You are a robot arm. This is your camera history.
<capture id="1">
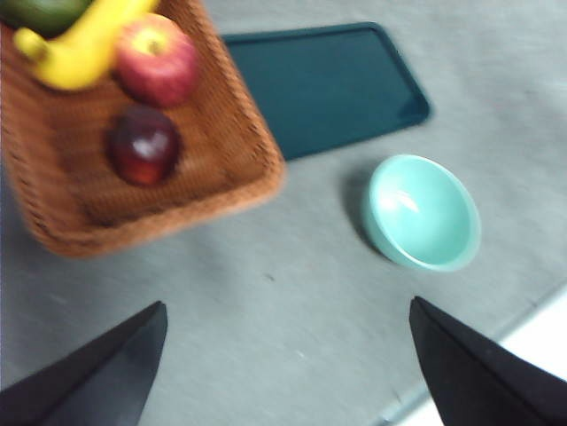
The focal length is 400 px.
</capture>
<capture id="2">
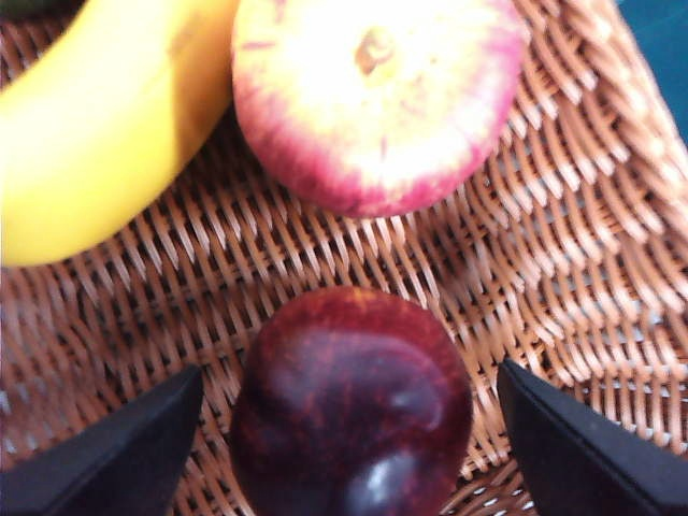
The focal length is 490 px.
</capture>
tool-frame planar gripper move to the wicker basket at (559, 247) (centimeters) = right by 6.2 and up by 2.2
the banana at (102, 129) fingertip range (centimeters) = 8.2
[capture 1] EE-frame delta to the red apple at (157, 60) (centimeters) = left by 11.2, up by 7.2 and forward by 25.4
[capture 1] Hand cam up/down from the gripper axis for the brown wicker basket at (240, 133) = up
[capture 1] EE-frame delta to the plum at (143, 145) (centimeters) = left by 11.3, up by 1.2 and forward by 20.3
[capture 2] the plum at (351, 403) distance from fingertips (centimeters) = 2.4
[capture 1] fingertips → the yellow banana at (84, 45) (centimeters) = 32.2
